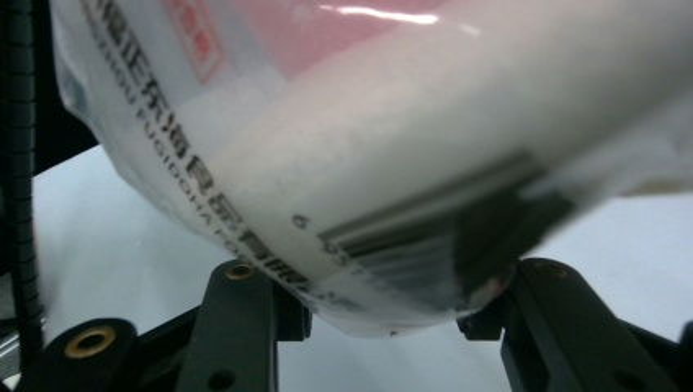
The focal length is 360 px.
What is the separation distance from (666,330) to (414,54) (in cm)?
16.9

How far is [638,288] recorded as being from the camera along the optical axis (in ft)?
0.498

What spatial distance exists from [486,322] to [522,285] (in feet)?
0.045

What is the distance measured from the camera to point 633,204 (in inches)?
7.10

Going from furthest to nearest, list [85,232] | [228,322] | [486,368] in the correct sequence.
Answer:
[85,232], [486,368], [228,322]

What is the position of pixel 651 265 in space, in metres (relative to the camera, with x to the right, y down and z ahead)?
(0.137, 0.031, 0.158)

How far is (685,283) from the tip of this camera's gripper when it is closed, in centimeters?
14.4

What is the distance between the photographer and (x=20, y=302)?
20.5 centimetres

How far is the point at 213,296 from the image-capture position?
0.067 meters

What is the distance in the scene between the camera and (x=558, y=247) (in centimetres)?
17.2

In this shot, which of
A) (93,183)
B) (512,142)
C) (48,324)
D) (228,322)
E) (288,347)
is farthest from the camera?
(93,183)

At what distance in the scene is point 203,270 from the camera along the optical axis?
0.203m

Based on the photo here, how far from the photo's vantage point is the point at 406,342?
6.10 inches

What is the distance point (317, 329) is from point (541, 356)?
118mm

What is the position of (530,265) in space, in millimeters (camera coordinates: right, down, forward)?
(39, 15, 75)

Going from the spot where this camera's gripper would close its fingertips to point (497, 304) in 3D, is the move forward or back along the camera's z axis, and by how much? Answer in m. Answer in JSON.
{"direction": "back", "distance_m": 0.036}

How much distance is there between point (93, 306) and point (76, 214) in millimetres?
92

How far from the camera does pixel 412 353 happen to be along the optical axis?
151 millimetres

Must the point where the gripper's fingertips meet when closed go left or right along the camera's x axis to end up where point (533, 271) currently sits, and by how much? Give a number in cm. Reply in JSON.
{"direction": "right", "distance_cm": 3.0}

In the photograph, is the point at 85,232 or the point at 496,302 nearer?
the point at 496,302

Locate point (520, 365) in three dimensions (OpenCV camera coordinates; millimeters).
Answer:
(34, 33, 69)

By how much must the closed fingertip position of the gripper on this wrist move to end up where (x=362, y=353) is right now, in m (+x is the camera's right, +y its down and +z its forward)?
(-0.002, 0.063, 0.043)

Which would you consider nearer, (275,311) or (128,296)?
(275,311)

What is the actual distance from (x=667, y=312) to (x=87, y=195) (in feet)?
1.169

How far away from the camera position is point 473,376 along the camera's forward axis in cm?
14.1

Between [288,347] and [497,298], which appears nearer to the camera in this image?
[497,298]
